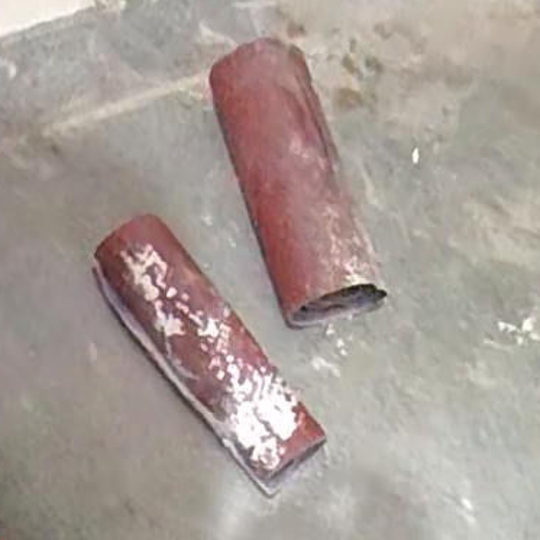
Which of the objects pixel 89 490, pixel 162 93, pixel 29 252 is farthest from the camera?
pixel 162 93

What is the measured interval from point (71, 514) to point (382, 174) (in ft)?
0.550

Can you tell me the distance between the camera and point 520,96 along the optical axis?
356 millimetres

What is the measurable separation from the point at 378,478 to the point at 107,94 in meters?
0.180

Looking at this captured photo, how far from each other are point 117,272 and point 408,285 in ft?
0.338

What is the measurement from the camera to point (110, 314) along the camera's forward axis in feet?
1.001

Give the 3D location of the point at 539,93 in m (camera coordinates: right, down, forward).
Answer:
(0.107, -0.070, 0.356)

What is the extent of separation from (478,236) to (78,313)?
0.147m

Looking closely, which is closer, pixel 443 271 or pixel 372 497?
pixel 372 497

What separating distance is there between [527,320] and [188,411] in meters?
0.124

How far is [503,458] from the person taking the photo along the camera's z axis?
0.978 ft

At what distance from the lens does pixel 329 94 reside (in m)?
0.352

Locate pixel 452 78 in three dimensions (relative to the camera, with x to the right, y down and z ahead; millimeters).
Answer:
(72, -75, 354)

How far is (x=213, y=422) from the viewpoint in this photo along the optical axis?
0.287m

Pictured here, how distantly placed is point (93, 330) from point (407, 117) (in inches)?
5.58

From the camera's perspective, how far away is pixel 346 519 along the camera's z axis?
0.287 meters

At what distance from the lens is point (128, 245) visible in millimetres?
304

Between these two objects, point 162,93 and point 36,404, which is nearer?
point 36,404

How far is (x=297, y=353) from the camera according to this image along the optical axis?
309 millimetres

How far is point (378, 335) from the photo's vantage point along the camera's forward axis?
309 millimetres

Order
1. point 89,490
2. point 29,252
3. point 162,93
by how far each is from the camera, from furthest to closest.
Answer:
point 162,93
point 29,252
point 89,490

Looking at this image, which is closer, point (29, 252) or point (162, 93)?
point (29, 252)

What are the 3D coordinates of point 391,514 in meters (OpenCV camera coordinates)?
(0.040, 0.080, 0.288)
